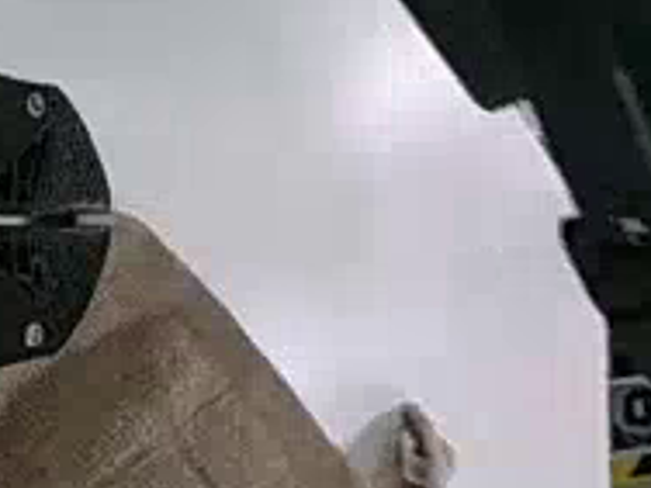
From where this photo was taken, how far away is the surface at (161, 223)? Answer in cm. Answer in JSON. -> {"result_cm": 30.7}
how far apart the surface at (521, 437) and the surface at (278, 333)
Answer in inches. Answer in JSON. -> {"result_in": 8.4}
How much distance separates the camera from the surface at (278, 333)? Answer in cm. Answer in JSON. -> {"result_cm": 34.0}
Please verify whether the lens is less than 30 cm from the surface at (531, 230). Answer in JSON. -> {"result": false}
